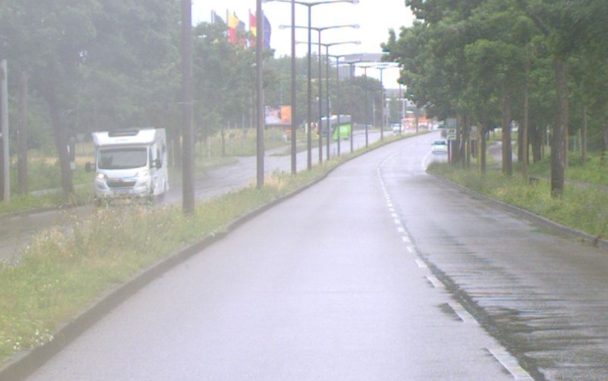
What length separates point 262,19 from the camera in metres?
16.7

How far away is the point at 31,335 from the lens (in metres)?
18.1

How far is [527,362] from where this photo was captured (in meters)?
18.9

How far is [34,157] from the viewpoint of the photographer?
54.8 feet

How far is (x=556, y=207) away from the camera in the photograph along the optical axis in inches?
2562

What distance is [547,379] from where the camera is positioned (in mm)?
17394

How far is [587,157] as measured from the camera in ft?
228

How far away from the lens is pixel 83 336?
64.5 ft

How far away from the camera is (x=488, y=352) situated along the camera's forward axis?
65.0ft
